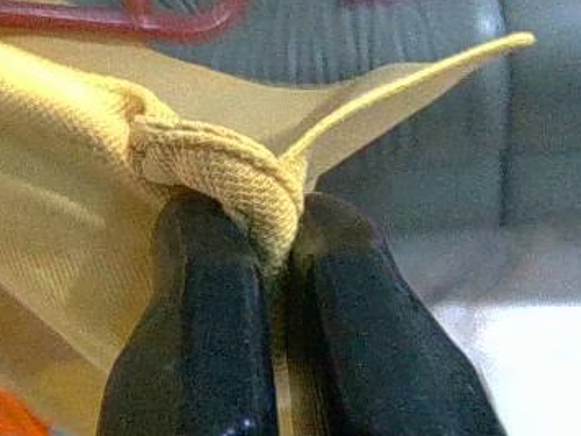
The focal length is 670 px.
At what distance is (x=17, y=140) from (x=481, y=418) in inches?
3.00

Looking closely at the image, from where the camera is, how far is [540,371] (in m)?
0.94

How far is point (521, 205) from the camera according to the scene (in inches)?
39.50

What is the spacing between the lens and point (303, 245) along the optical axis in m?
0.08

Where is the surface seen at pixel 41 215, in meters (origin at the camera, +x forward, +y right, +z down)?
(0.103, -0.040, 0.000)

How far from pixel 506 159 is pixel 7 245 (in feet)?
2.91

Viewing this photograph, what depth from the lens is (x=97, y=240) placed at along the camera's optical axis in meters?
0.10

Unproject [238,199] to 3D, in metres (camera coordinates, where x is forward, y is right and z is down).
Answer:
(0.078, -0.006, -0.002)

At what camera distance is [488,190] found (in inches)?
38.36

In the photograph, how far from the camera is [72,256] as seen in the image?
0.10 m

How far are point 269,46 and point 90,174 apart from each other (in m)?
0.79

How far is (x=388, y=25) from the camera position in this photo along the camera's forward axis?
83.9 cm

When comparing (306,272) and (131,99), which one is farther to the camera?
(131,99)

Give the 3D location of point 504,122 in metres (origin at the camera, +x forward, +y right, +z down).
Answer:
(0.852, 0.264, -0.121)

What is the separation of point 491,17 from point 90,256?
801 millimetres

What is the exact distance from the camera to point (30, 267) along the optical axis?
10.8 cm

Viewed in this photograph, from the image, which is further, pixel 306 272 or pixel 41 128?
pixel 41 128

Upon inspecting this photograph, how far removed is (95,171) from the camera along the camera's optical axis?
3.76 inches

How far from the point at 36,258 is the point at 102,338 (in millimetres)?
17

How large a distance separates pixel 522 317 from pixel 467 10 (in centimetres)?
43.9

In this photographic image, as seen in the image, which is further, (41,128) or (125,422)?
(41,128)
